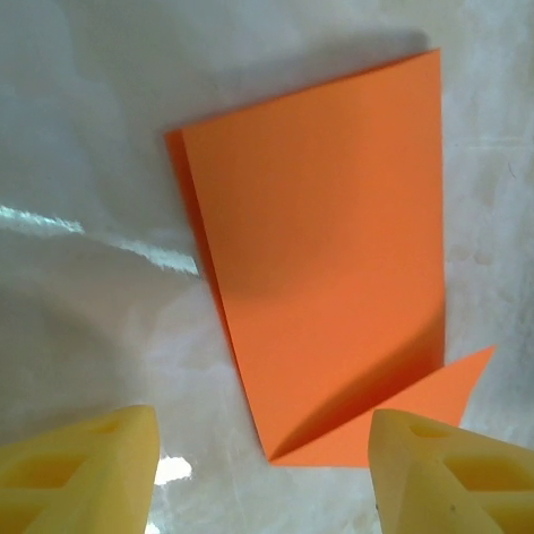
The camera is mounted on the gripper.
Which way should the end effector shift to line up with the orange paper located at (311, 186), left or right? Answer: Right.
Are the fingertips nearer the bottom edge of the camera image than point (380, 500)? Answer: No.
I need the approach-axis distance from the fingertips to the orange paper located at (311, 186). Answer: 48mm.
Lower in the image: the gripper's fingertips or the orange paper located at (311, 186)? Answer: The gripper's fingertips.
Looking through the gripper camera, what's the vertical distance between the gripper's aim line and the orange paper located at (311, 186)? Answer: 39mm up.
